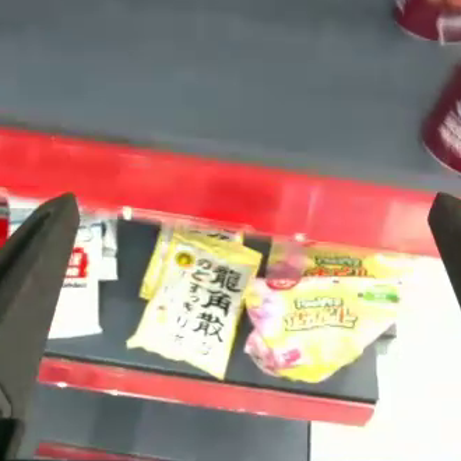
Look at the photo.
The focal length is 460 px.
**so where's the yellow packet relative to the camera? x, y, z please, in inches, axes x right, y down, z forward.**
(-1.6, 5.5, 23.7)

